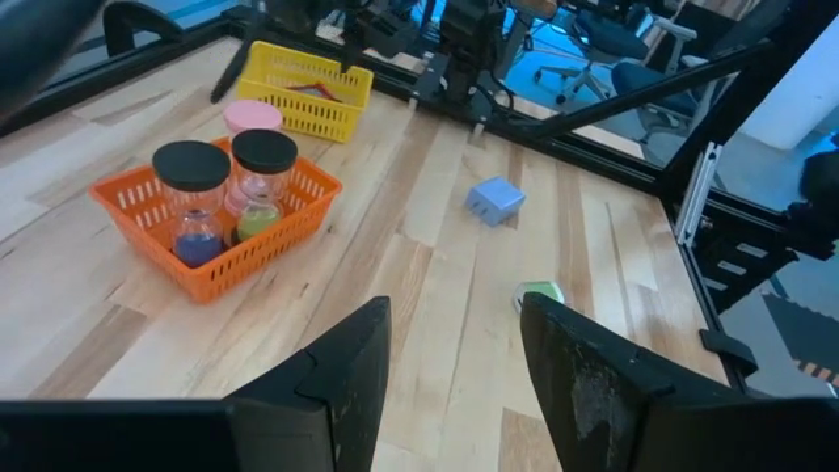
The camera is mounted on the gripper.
After turning the picture upside down, would the small blue block at (496, 198) end up nearer the bottom edge than the pink cap at (249, 113)?
No.
Suppose this picture is shown in a mirrored, selfie-style preview. Does the small blue block at (496, 198) appear on the left or right side of the pink cap at (249, 113)?
Left.
If a spotlight sweeping sideways lit the small blue block at (496, 198) first and then the pink cap at (249, 113), which way was it moving, left or right?
Left.
